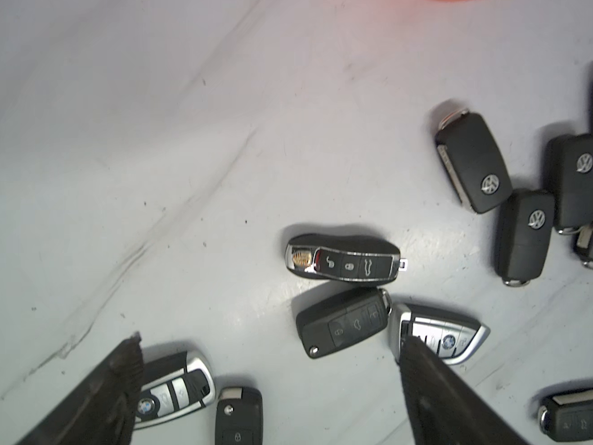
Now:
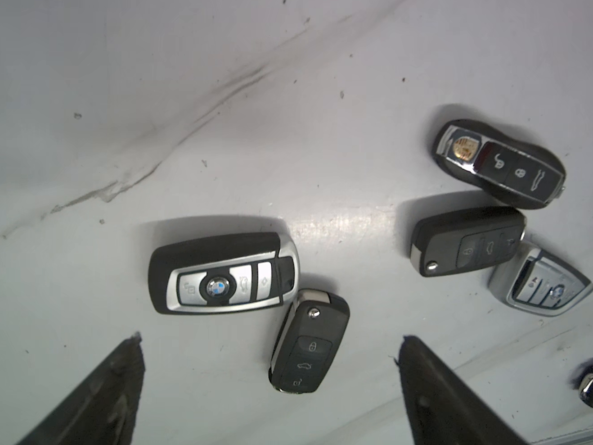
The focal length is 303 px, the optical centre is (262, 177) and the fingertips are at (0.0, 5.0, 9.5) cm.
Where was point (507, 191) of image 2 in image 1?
[348, 281]
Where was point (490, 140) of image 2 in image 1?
[320, 248]
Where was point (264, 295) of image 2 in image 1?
[185, 403]
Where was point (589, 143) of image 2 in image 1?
[424, 215]
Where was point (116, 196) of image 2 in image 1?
[69, 353]
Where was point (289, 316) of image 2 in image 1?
[214, 415]
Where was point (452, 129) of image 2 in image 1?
[290, 247]
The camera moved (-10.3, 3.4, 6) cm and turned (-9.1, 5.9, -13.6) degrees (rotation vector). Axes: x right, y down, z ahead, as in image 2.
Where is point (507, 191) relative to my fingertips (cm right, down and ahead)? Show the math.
In image 1: (348, 281)
Lens distortion: small
Corrected for the turn = (348, 281) rotated by (9.1, -5.9, 13.6) degrees = (293, 241)
Disparity in x = 293 − 507 = -214 px
Pixels from centre = 293 − 262 = 31 px
Depth = (focal length × move right − pixels from centre × move ahead) / disparity = (303 × (-10.3) − 31 × 6) / (-214) = (-3120.9 − 186) / (-214) = -3306.9 / (-214) = 15.5 cm
Right of the camera = (x − centre x) × depth / focal length = (507 − 262) × 15.5 / 303 = 12.5 cm
Down from the camera = (y − centre y) × depth / focal length = (191 − 177) × 15.5 / 303 = 0.7 cm
From the fingertips = (right, down, depth) − fingertips = (12.5, 0.7, 15.5) − (0.0, 5.0, 9.5) = (12.5, -4.3, 6.0) cm
Between the fingers? no
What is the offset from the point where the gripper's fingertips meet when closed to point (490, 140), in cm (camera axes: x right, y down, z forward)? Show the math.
In image 1: (320, 248)
Lens distortion: small
Corrected for the turn = (320, 248) rotated by (9.1, -5.9, 13.6) degrees = (275, 206)
Disparity in x = 275 − 490 = -215 px
Pixels from centre = 275 − 262 = 13 px
Depth = (focal length × move right − pixels from centre × move ahead) / disparity = (303 × (-10.3) − 13 × 6) / (-215) = (-3120.9 − 78) / (-215) = -3198.9 / (-215) = 14.9 cm
Right of the camera = (x − centre x) × depth / focal length = (490 − 262) × 14.9 / 303 = 11.2 cm
Down from the camera = (y − centre y) × depth / focal length = (140 − 177) × 14.9 / 303 = -1.8 cm
From the fingertips = (right, down, depth) − fingertips = (11.2, -1.8, 14.9) − (0.0, 5.0, 9.5) = (11.2, -6.8, 5.4) cm
Between the fingers? no
